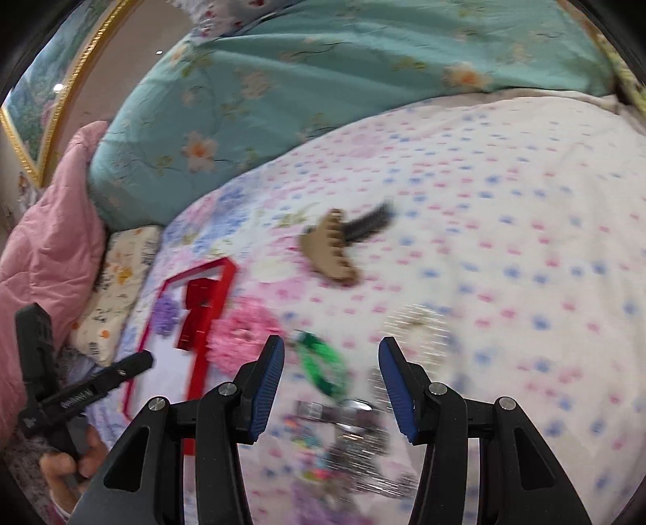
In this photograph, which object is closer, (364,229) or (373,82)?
(364,229)

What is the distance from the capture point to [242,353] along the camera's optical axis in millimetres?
231

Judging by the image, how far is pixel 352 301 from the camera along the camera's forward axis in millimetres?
247

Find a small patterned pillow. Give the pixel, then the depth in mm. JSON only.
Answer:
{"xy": [117, 283], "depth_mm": 554}

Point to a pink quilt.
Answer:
(44, 242)

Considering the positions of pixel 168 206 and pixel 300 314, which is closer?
pixel 300 314

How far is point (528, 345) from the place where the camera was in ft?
0.410

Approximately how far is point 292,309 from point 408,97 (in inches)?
16.91

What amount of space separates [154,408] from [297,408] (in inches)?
6.79

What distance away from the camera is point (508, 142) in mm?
241

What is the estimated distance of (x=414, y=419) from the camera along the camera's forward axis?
67 mm

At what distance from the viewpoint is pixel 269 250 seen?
0.362 metres

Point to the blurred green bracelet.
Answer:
(323, 364)

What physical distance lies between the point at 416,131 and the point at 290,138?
24.4 centimetres

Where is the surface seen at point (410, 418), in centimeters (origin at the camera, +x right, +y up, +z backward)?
(2.7, -4.7, -6.9)

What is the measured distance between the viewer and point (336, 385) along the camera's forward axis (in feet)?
0.653

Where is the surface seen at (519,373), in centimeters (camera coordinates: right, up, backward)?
(12.6, -6.4, -11.9)

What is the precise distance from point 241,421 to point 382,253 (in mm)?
227

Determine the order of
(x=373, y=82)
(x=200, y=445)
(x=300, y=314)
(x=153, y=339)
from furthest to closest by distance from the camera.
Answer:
(x=153, y=339), (x=373, y=82), (x=300, y=314), (x=200, y=445)

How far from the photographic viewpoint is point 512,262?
0.547ft
